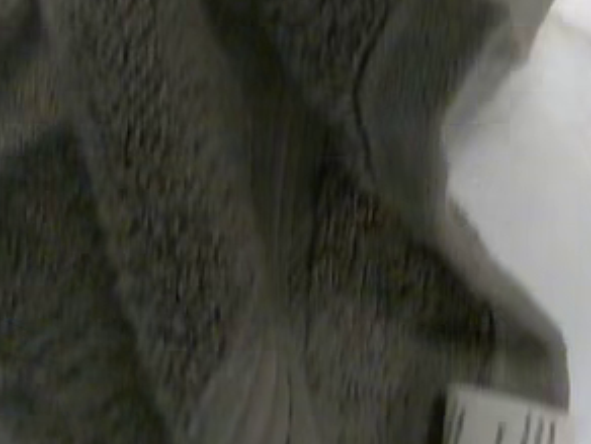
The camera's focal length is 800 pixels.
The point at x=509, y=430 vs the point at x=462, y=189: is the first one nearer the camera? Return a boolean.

True

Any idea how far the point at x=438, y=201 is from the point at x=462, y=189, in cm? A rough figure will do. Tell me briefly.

~4 cm

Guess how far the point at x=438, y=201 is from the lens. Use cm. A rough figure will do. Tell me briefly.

It's roughly 18 cm from the lens.

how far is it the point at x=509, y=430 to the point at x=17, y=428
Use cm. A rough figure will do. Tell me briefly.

I get 11 cm.

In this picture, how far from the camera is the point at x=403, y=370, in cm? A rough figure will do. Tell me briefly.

Its depth is about 18 cm.

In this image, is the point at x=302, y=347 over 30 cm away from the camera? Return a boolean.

False

